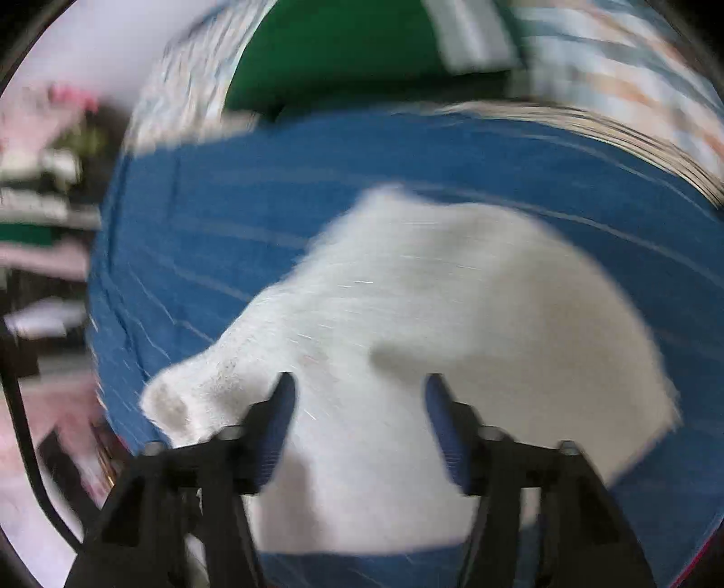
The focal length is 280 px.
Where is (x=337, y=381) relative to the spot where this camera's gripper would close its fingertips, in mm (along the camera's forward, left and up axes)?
(75, 21, -20)

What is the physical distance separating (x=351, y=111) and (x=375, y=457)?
0.954 ft

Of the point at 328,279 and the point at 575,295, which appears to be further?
the point at 328,279

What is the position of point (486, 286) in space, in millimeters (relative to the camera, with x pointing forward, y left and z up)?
(167, -79, 13)

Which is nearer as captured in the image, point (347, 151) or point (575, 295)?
point (575, 295)

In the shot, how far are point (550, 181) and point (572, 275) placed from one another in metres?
0.07

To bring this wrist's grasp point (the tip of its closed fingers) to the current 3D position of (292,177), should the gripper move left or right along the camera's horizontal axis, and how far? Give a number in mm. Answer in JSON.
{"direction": "left", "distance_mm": 64}

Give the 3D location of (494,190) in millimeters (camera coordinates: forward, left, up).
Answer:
(161, -89, 78)

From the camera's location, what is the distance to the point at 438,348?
0.18 metres

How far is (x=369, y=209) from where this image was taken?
7.78 inches

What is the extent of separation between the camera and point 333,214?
0.690ft

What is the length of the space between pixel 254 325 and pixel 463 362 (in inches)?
6.85

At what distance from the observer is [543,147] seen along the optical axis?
0.465 ft

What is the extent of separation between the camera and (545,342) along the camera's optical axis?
150mm

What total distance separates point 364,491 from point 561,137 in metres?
0.32

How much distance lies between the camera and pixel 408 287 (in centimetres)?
18.7

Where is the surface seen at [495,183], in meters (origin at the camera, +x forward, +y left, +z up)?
(0.160, -0.090, 0.083)

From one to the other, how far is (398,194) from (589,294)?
0.494 ft

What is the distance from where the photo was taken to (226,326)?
262 millimetres

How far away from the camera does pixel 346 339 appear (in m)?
0.20

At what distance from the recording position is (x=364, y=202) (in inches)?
7.84

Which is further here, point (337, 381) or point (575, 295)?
point (337, 381)

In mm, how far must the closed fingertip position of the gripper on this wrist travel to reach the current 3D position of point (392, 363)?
64

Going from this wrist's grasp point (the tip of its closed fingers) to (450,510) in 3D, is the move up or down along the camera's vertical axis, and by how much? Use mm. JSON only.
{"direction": "down", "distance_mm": 128}

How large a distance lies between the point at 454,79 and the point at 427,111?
0.04 metres
